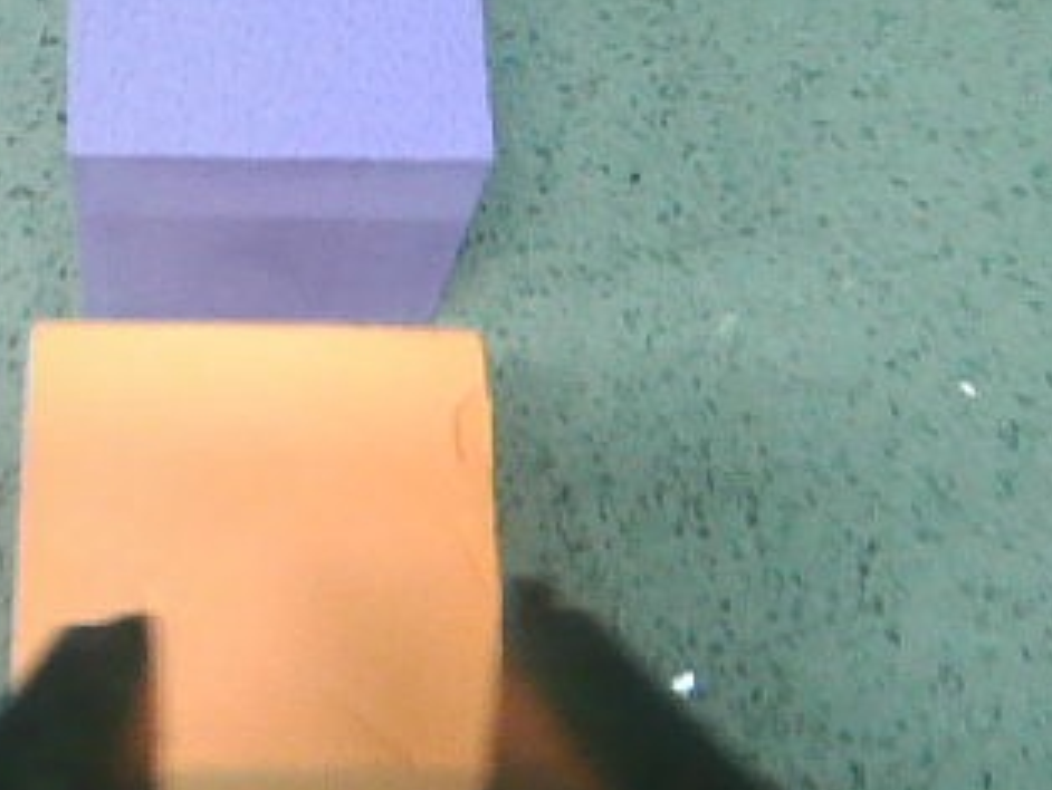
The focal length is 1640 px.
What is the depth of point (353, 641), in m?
0.209
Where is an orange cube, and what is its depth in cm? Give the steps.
Location: (273, 490)
Opposite edges: (18, 572), (497, 572)
Size in the image = 497 - 18 = 479 px
Actual size ~ 6.2 cm
Distance = focal length * actual size / size in the image = 1640 * 6.2 / 479 = 21.2 cm
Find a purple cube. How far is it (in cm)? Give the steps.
Location: (279, 122)
Opposite edges: (68, 63), (484, 63)
Size in the image = 484 - 68 = 416 px
Actual size ~ 6.0 cm
Distance = focal length * actual size / size in the image = 1640 * 6.0 / 416 = 23.7 cm
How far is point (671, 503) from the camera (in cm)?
28.2
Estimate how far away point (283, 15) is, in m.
0.242
